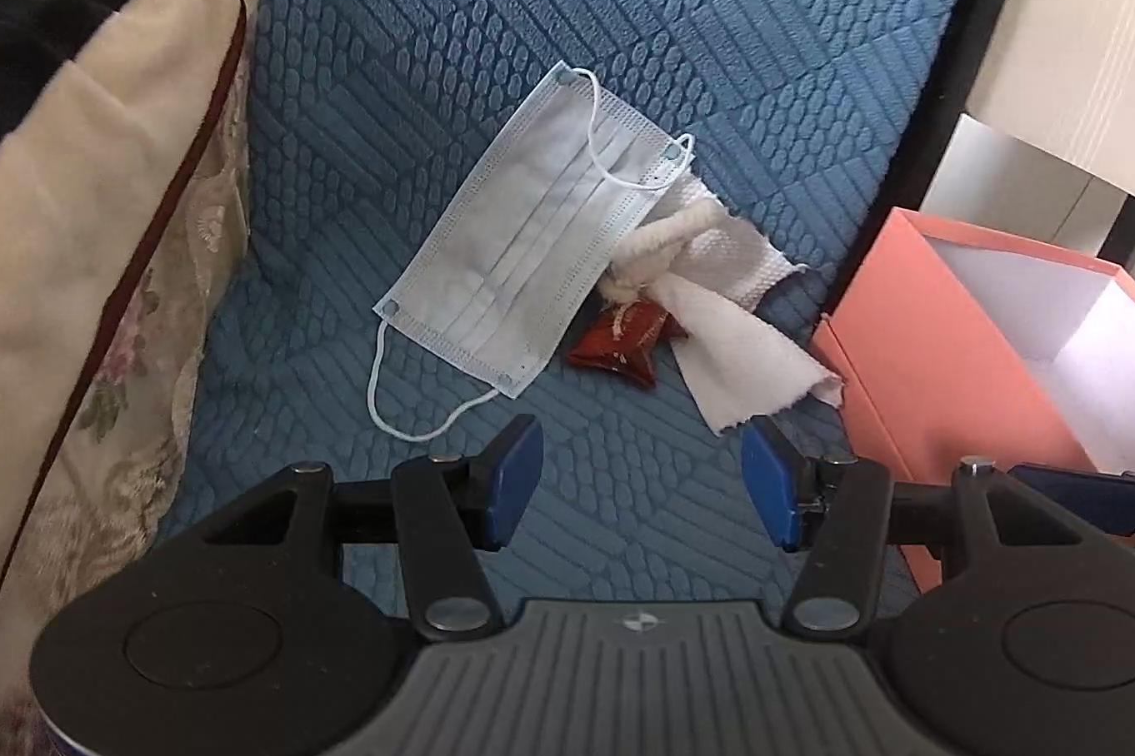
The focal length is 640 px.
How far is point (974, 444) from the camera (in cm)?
27.7
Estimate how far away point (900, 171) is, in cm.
33.9
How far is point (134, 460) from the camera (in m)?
0.14
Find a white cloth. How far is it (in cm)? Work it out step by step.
Position in the image: (702, 262)
Endpoints: (676, 359), (793, 265)
Size in pixels = sqrt((793 - 676)**2 + (359 - 265)**2) = 150 px
True size ~ 8.7 cm
Distance from the camera = focal length * true size / size in pixels = 640 * 8.7 / 150 = 37.1 cm
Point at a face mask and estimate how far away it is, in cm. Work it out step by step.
Position in the image: (494, 289)
Endpoints: (442, 215), (576, 311)
Size in pixels = sqrt((576 - 442)**2 + (311 - 215)**2) = 165 px
True size ~ 8.3 cm
Distance from the camera = focal length * true size / size in pixels = 640 * 8.3 / 165 = 32.2 cm
